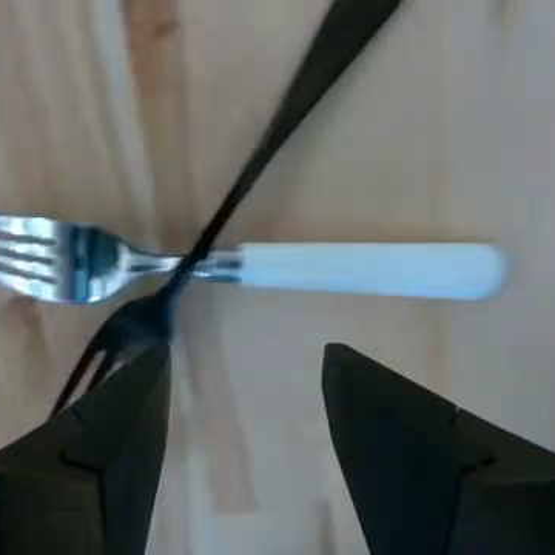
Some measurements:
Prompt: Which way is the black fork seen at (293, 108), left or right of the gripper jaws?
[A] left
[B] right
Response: [B] right

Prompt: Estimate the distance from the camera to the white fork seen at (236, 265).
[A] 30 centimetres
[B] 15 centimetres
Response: [B] 15 centimetres

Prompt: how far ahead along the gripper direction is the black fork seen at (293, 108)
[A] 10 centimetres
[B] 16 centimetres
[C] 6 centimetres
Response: [C] 6 centimetres

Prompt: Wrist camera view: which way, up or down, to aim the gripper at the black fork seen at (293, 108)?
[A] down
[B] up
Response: [B] up

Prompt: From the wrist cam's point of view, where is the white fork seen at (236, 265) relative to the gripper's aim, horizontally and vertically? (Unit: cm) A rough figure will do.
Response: left by 0 centimetres / up by 1 centimetre

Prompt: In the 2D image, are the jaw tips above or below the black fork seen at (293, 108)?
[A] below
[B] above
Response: [A] below

